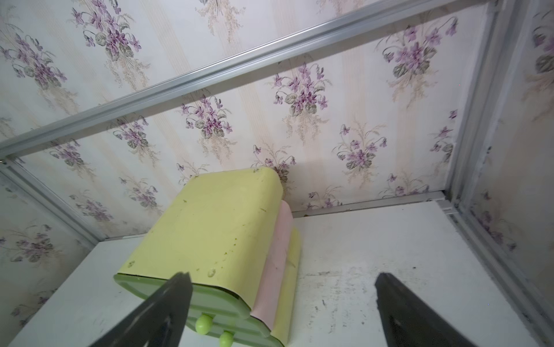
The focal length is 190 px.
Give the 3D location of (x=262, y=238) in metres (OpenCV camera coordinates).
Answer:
(-0.023, 0.086, 0.273)

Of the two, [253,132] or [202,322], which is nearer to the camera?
[202,322]

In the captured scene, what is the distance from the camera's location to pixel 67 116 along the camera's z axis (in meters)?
0.484

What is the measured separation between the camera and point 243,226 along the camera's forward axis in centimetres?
26.1

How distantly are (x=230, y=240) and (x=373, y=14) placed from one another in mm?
384

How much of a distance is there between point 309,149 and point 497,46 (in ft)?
1.196

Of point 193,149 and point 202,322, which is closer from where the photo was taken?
point 202,322

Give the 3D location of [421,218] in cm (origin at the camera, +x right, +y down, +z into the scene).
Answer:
(32.3, 9.8, 44.0)

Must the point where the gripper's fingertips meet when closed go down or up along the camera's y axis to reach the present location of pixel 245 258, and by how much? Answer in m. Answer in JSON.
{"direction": "down", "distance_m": 0.048}

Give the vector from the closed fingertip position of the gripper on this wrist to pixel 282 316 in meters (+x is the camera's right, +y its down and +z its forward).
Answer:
(0.005, 0.172, 0.228)

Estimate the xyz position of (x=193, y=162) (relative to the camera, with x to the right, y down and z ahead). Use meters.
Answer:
(-0.237, -0.025, 0.538)

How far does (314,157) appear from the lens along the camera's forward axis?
1.621 feet

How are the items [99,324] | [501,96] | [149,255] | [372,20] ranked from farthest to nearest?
[99,324], [501,96], [372,20], [149,255]

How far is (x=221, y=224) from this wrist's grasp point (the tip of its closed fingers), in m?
0.195

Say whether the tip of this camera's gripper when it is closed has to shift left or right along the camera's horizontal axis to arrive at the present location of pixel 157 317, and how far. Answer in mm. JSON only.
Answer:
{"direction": "left", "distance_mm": 50}

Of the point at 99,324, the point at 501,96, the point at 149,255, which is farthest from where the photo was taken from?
the point at 99,324

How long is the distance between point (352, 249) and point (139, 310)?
0.435m

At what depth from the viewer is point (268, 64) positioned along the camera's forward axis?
1.183ft

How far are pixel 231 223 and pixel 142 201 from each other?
20.84 inches

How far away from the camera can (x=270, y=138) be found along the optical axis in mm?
480

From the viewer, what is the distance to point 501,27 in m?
0.317

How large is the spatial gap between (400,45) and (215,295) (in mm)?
485

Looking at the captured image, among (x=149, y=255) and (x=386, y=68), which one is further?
(x=386, y=68)

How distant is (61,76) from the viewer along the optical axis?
432mm

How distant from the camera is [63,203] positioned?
0.663m

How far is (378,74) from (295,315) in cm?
46.7

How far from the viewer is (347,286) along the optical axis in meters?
0.380
